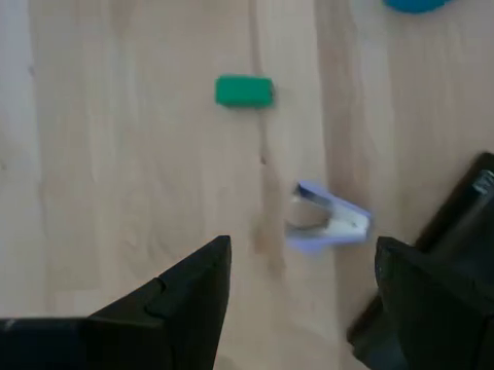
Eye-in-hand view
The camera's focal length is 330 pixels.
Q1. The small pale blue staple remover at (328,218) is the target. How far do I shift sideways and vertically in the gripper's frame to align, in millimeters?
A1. Right 30 millimeters and down 43 millimeters

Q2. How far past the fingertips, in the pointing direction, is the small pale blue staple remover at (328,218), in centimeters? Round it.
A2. Roughly 11 centimeters

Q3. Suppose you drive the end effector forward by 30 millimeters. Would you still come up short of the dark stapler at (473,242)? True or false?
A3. True

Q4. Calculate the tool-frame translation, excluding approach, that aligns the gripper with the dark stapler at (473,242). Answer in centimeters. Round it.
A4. Right 10 centimeters and down 3 centimeters

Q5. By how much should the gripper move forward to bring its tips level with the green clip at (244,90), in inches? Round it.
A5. Roughly 5 inches

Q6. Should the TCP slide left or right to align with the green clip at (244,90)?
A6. Left

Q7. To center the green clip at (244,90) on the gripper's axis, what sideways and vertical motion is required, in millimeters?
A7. Left 28 millimeters and up 41 millimeters

